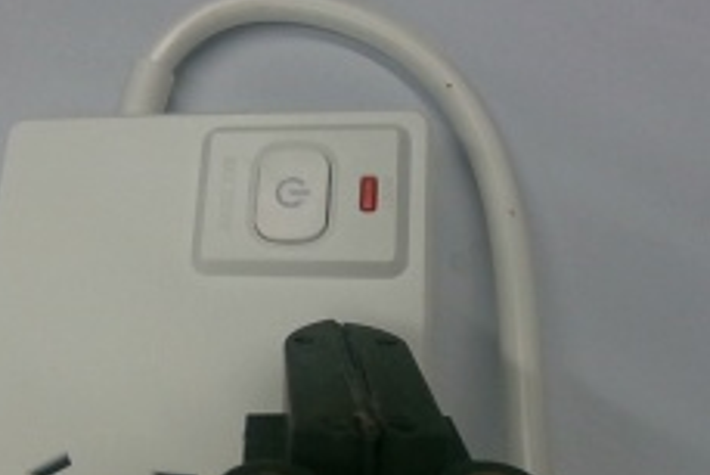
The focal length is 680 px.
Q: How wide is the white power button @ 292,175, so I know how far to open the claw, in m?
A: roughly 0.013m
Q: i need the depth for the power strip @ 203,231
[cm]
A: I'd estimate 12.4cm.
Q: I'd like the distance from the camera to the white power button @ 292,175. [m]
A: That's 0.124m.
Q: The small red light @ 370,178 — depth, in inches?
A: 4.8in from the camera.
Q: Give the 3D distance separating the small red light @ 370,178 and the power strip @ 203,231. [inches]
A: 1.3in
